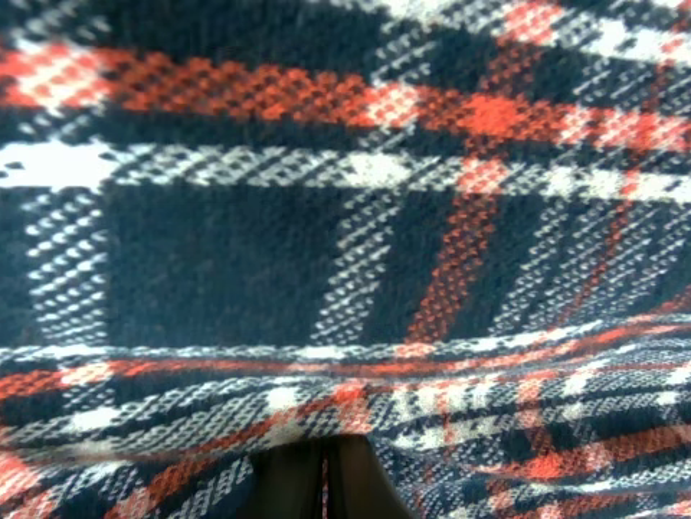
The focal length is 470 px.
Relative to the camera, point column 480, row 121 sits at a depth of 5 cm.
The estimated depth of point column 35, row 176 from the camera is 4 cm.
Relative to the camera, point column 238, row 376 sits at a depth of 6 cm.
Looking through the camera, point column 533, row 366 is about 8 cm away.
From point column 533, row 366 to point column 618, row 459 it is 4 cm.
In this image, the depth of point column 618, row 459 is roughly 10 cm.
